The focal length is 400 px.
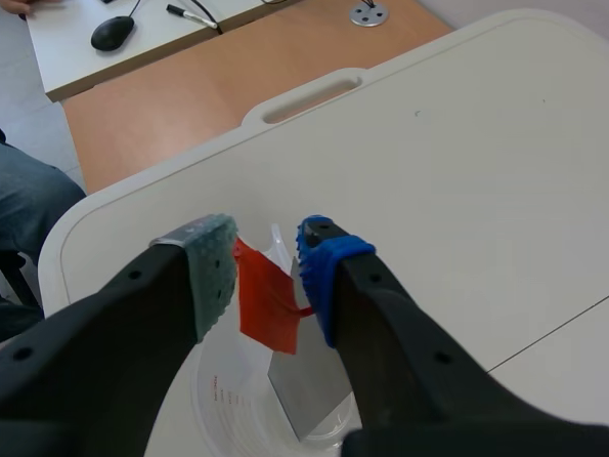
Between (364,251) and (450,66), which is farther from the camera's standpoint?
(450,66)

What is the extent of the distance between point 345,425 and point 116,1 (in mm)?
969

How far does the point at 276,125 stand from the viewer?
36.3 cm

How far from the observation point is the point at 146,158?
2.128ft

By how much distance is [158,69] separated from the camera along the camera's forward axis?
2.455 ft

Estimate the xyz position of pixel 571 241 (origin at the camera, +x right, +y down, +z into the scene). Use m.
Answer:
(0.194, 0.009, 0.288)

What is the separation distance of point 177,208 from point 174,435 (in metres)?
0.169

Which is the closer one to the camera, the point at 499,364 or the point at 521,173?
the point at 499,364

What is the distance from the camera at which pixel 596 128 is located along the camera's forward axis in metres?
0.331

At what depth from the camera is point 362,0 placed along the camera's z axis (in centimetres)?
78.7

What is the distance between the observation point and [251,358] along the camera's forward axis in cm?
27.0

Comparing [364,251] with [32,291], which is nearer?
[364,251]

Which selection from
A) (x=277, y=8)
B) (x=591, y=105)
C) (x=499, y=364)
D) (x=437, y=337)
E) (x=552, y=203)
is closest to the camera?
(x=437, y=337)

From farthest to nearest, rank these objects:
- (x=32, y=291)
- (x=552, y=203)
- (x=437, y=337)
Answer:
(x=32, y=291) → (x=552, y=203) → (x=437, y=337)

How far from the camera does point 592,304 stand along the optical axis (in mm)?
265

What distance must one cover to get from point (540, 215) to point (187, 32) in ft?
2.402

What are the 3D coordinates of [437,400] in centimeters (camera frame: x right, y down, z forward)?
(1.9, 2.4, 5.7)

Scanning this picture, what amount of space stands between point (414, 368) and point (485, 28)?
44.0cm

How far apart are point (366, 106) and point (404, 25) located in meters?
0.477

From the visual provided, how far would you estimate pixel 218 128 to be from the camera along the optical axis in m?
0.662

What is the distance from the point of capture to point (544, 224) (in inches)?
11.64

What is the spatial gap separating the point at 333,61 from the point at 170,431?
63.9 cm

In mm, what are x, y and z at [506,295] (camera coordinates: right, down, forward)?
(139, 46, 275)
